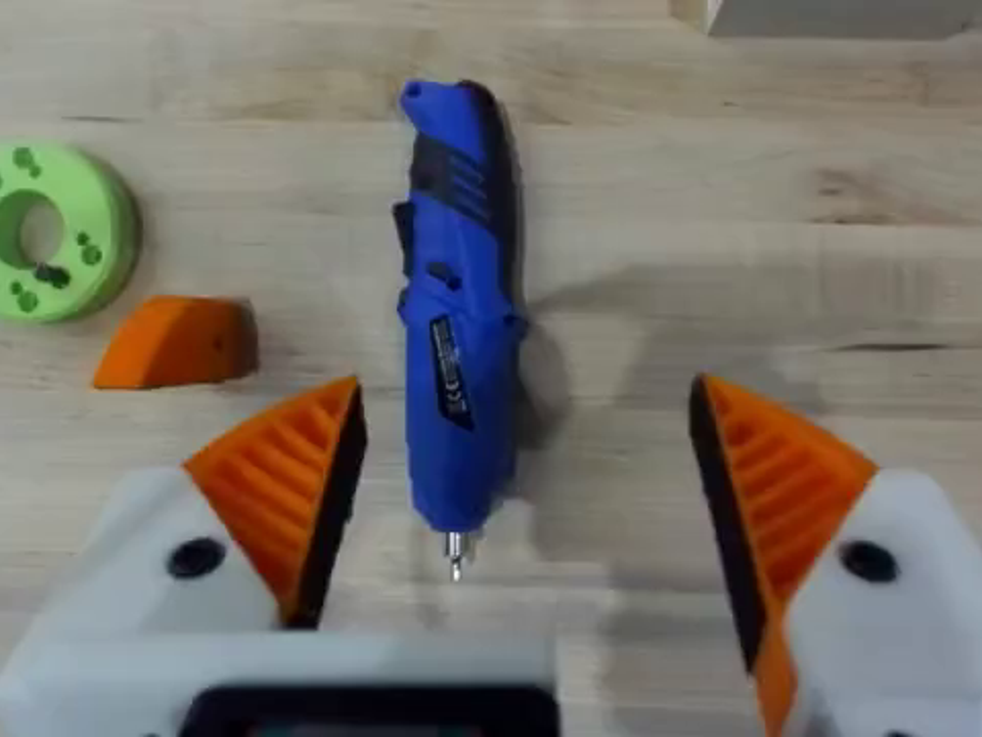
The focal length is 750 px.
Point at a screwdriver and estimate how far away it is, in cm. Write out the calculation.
Pixel: (459, 308)
Endpoints: (450, 83), (473, 534)
Size in pixels = sqrt((473 - 450)**2 + (534 - 83)**2) = 452 px
Physical size ~ 20.1 cm
Depth = focal length * physical size / size in pixels = 750 * 20.1 / 452 = 33.4 cm
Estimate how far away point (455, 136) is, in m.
0.330
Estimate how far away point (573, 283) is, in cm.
36.4
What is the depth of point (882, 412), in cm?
35.8
